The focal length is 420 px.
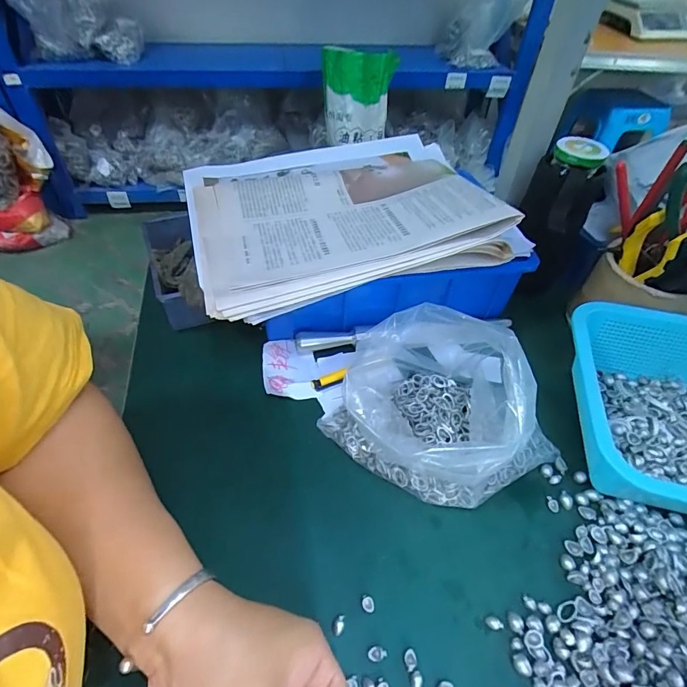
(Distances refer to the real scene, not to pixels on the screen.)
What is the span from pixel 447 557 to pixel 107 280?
1760mm

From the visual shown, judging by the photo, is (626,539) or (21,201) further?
(21,201)

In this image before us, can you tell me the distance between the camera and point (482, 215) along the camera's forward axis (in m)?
0.37

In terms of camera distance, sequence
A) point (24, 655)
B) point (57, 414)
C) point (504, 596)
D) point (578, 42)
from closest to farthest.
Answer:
point (24, 655) → point (57, 414) → point (504, 596) → point (578, 42)

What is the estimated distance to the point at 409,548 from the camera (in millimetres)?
316

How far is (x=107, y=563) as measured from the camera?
0.749ft

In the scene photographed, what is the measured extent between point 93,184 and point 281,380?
2128 millimetres

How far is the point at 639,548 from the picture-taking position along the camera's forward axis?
1.019 feet

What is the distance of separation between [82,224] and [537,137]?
206.5cm

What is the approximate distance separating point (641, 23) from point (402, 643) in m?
1.94

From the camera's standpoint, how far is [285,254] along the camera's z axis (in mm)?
384

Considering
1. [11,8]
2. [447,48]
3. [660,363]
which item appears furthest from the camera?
[11,8]

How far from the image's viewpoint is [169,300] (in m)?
0.41

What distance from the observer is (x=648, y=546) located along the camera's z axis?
1.012 ft

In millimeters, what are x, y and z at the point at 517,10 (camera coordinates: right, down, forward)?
(526, -1009, 1273)

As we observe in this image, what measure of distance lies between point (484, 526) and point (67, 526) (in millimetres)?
285

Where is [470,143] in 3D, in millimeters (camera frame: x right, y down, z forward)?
(513, -806, 1693)

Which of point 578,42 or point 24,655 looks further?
point 578,42

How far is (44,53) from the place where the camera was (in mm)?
2002

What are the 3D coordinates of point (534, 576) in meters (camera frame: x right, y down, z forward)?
(0.140, 0.170, 0.307)

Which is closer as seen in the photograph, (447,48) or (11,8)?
(447,48)

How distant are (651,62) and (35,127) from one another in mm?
2418

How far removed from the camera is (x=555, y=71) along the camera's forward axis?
0.38 m
